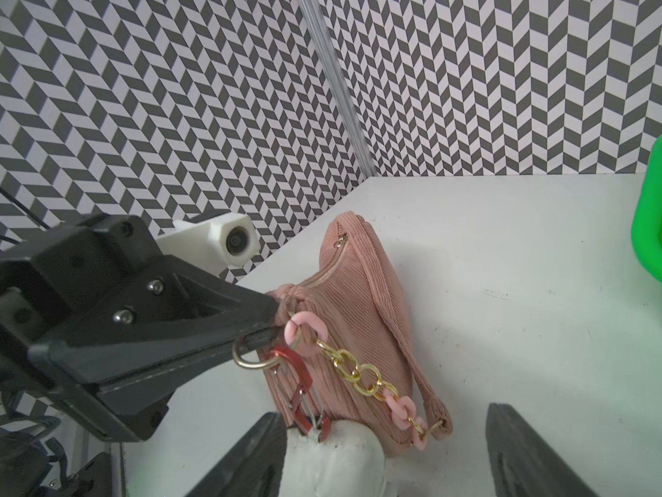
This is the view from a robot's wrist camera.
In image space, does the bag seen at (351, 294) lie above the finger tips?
Yes.
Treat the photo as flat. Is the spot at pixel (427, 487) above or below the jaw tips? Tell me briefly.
In the photo, the spot at pixel (427, 487) is below the jaw tips.
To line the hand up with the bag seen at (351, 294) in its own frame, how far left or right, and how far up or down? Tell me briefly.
It's 1.2 cm to the left and 4.5 cm down.
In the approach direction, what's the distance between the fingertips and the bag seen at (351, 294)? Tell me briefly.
The bag: 13.9 cm.
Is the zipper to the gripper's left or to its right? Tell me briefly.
Pretty sure it's left.
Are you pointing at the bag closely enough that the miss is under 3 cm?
no
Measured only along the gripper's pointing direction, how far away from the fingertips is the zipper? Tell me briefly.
The zipper is 17.2 cm ahead.
